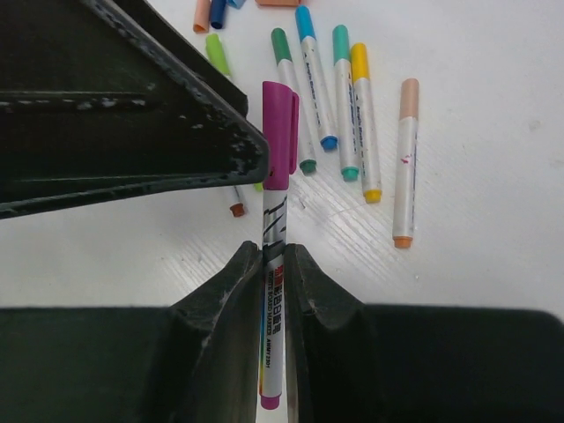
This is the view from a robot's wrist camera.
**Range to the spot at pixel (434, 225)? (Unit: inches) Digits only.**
9

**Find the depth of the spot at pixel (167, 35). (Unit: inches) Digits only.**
6

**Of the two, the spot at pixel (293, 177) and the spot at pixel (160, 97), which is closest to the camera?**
spot at pixel (160, 97)

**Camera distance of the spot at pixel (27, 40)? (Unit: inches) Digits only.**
3

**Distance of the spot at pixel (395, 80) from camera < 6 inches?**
Nope.

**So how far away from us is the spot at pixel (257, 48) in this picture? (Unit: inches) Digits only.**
11

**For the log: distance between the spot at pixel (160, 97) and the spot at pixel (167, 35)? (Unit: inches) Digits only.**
4

